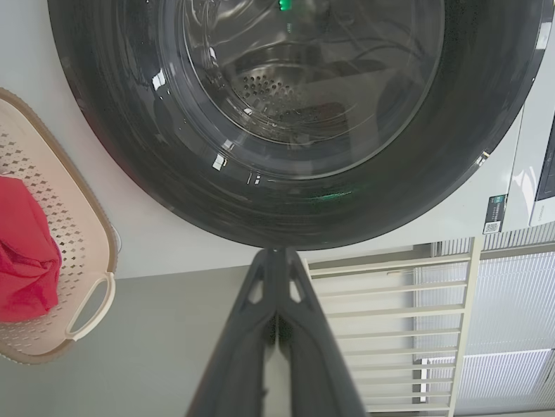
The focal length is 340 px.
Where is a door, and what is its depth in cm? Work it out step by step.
Position in the image: (494, 96)
Endpoints: (78, 102), (523, 102)
Size in the image = 523 - 78 = 445 px
Actual size: about 49.6 cm
Distance from the camera = focal length * actual size / size in the image = 340 * 49.6 / 445 = 37.9 cm
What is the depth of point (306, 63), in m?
0.421
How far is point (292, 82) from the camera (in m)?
0.435
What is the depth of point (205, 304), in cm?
119.1
